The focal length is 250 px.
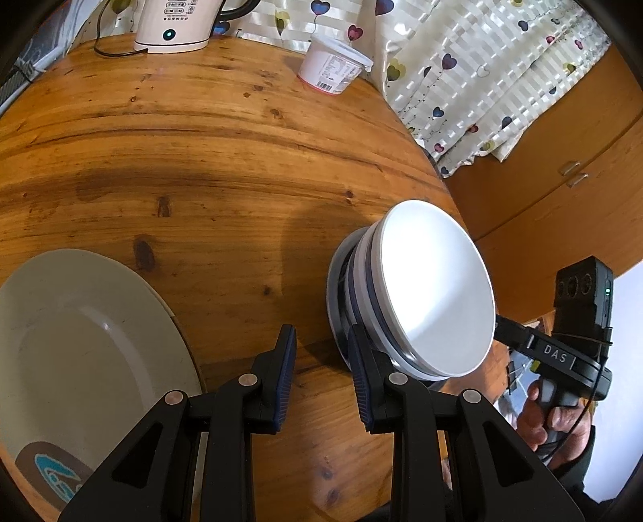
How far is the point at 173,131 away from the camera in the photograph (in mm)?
173

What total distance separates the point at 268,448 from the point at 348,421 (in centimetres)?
5.9

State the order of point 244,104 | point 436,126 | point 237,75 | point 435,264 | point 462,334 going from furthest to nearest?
point 436,126 > point 237,75 > point 244,104 > point 435,264 > point 462,334

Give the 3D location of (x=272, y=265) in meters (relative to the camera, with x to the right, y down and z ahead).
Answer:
(-0.033, -0.003, 0.171)

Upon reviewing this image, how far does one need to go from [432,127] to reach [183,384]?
1066mm

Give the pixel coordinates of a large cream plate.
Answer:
[80, 341]

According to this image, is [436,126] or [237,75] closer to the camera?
[237,75]

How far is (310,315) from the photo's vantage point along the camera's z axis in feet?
0.558

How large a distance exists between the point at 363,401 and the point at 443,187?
0.432 m

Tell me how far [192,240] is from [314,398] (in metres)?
0.132

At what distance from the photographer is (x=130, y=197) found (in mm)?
135

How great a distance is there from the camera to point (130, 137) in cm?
14.8

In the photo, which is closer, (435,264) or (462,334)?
(462,334)

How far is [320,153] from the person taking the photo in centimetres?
25.3

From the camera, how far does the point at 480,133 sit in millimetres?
693

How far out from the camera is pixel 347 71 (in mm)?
303

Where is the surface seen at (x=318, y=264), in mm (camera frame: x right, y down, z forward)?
(-1, -4, 191)

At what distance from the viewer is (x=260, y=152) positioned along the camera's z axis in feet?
0.691
